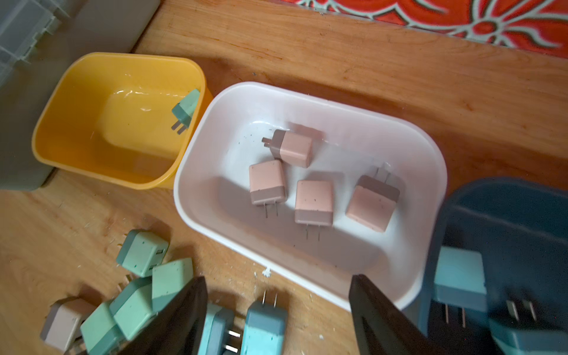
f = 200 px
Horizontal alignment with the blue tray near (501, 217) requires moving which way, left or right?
right
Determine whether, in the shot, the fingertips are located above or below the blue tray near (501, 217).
below
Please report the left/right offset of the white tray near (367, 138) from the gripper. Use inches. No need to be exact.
right by 4 inches
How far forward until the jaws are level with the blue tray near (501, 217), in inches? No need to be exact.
4 inches
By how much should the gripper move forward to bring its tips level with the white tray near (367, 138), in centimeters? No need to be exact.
15 centimeters
